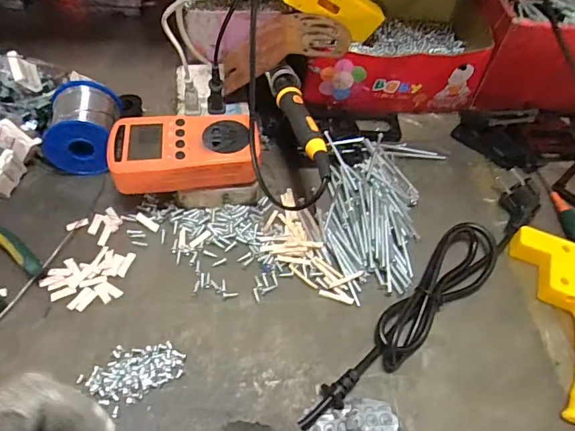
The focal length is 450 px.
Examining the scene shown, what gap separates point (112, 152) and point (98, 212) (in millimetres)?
69

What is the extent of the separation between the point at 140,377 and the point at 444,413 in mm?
227

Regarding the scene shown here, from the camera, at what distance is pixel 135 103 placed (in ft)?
1.615

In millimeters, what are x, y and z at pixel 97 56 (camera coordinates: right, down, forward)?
(-239, -200, 567)

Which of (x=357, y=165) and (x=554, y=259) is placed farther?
(x=357, y=165)

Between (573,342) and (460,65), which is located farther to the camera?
(460,65)

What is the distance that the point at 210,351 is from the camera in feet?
1.148

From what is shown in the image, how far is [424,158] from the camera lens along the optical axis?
0.488 m

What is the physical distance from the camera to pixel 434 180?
0.471 metres

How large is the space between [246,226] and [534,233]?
26.3 centimetres

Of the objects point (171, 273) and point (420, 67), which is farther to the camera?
point (420, 67)

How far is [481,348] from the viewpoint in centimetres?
37.1

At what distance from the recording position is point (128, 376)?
1.085 ft

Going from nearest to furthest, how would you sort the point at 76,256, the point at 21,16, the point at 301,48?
the point at 76,256 < the point at 301,48 < the point at 21,16

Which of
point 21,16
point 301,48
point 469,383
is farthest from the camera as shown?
point 21,16

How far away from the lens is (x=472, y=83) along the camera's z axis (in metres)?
0.511

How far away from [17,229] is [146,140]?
142 mm

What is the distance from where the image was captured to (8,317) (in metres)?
0.353

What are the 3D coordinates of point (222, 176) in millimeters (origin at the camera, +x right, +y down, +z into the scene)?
(-57, -34, 395)

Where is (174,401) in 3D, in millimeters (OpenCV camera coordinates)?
(-83, 135, 328)

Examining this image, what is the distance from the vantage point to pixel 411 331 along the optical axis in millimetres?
364

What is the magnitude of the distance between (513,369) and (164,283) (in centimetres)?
29.4
